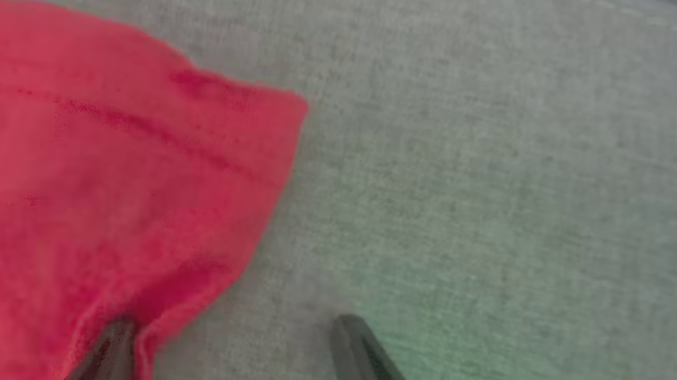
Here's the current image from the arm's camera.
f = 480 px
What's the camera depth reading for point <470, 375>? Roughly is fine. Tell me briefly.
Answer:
Somewhere near 13 cm.
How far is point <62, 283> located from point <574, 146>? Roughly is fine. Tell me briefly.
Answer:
About 14 cm apart.
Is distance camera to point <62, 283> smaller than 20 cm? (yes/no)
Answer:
Yes
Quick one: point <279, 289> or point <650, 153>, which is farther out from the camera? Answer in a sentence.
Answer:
Point <650, 153> is the more distant one.
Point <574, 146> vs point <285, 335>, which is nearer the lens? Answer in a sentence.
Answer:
Point <285, 335> is nearer.
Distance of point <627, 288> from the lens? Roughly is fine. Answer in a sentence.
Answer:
Point <627, 288> sits about 14 cm away.
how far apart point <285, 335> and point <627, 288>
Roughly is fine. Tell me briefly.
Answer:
About 9 cm apart.
